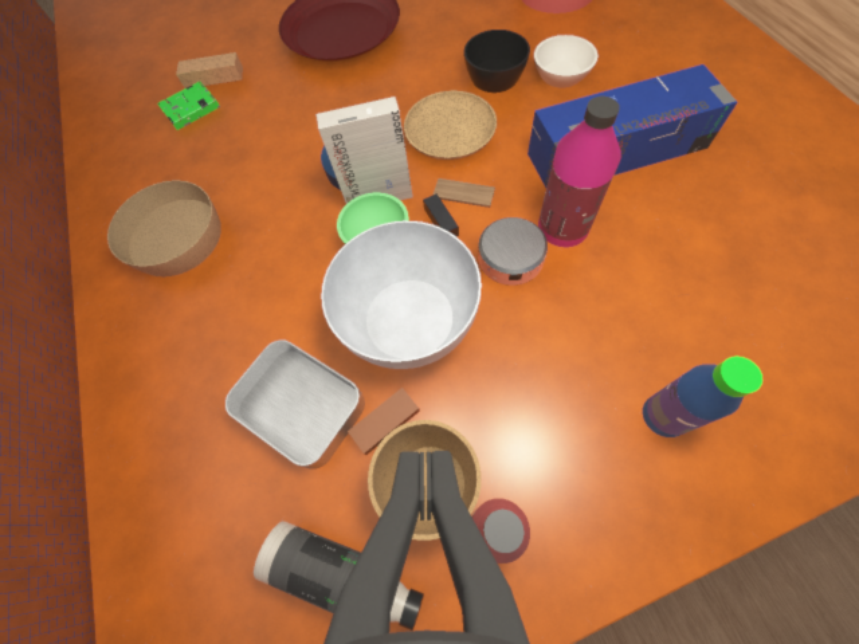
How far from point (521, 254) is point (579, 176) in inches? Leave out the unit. 4.4
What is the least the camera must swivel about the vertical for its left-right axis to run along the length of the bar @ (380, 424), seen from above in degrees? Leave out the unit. 39
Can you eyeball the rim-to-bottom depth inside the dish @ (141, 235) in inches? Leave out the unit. 1.3
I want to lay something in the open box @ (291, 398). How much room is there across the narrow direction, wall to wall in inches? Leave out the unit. 3.8
